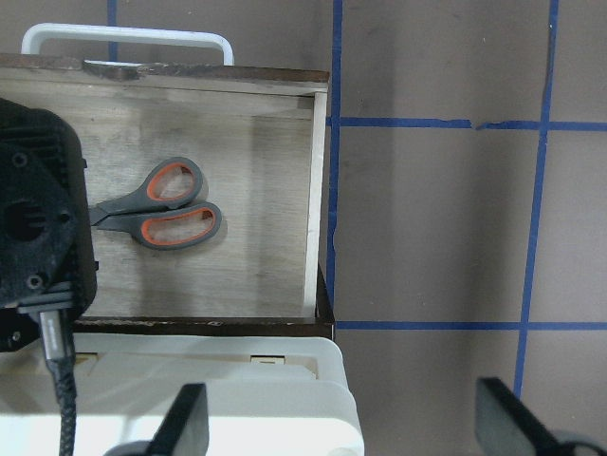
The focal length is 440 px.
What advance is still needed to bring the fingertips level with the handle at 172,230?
Around 0.230 m forward.
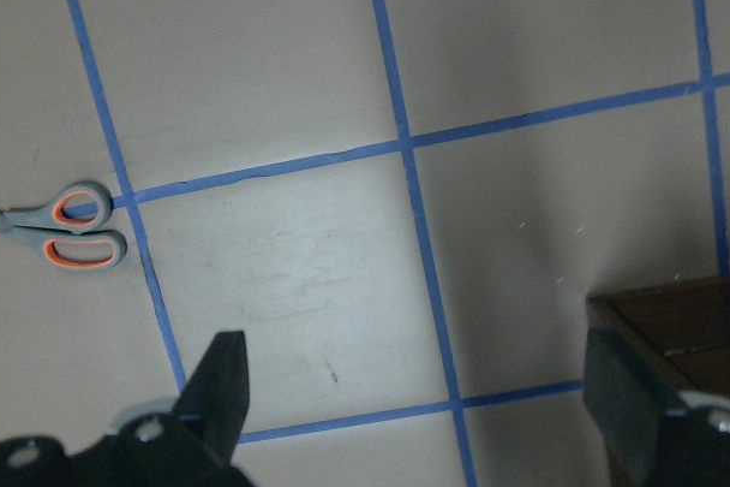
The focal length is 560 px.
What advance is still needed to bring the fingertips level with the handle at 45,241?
Around 0.301 m forward.
